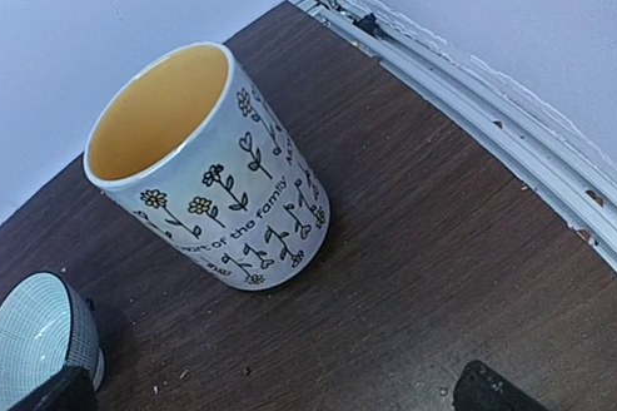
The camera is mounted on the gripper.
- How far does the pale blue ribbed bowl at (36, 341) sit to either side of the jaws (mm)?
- Around 176 mm left.
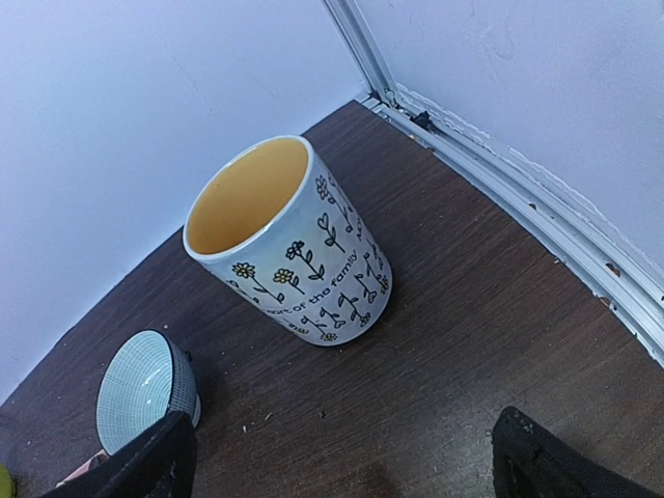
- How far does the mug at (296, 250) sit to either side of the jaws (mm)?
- Around 21 mm left.
